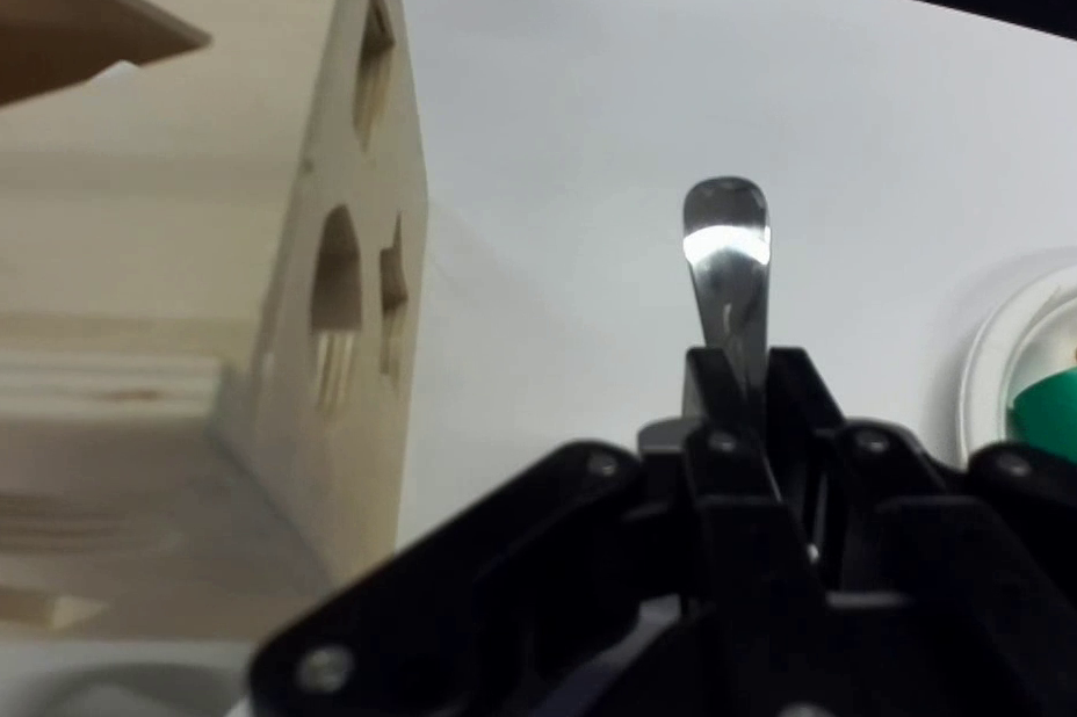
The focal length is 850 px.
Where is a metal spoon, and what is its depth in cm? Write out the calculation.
Pixel: (729, 251)
Opposite edges: (693, 285), (767, 285)
Size in pixels = 767 - 693 = 74 px
Physical size ≈ 1.6 cm
Distance = focal length × physical size / size in pixels = 850 × 1.6 / 74 = 18.4 cm
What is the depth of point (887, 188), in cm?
30.2
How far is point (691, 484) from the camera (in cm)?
11.8
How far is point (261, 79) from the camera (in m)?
0.131
